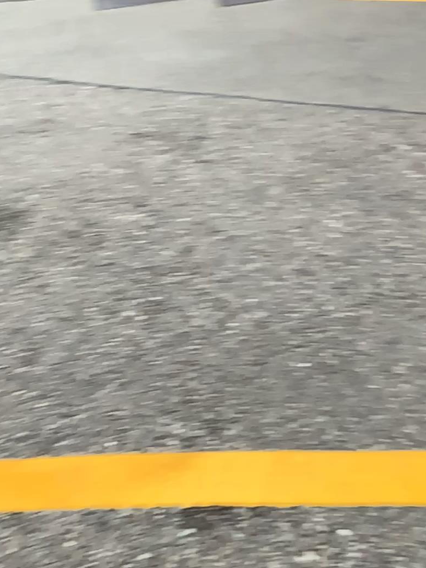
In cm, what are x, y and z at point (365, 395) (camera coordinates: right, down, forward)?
(36, 26, 201)

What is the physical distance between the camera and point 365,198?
9.29 ft

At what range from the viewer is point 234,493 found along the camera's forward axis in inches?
70.7

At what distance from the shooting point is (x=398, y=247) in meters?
2.54

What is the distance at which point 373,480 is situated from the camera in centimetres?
177

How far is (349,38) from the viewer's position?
14.3 feet

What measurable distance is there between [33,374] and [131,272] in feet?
1.65

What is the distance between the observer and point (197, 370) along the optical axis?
7.12 feet

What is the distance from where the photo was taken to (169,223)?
9.37 feet

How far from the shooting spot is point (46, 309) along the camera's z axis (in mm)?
2500

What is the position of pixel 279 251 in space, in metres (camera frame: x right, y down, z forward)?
(0.20, -0.10, 2.61)

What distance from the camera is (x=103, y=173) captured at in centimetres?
327

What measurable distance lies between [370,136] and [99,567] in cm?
208

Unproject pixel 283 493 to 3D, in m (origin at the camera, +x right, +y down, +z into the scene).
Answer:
(0.15, 0.43, 1.78)
